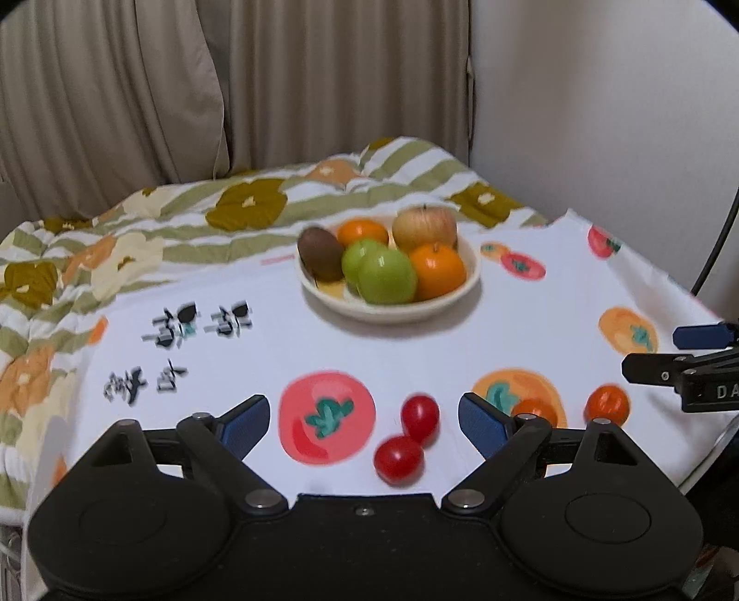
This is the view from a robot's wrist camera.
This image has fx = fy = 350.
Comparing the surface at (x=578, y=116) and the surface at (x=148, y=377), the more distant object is the surface at (x=578, y=116).
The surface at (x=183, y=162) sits 108cm from the camera.
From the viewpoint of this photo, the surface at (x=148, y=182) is 111cm away.
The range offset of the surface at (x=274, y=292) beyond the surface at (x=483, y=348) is 7cm.
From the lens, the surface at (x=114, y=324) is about 35cm away.
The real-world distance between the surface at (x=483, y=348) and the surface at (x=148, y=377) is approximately 32cm.
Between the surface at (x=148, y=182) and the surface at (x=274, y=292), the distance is 119cm.
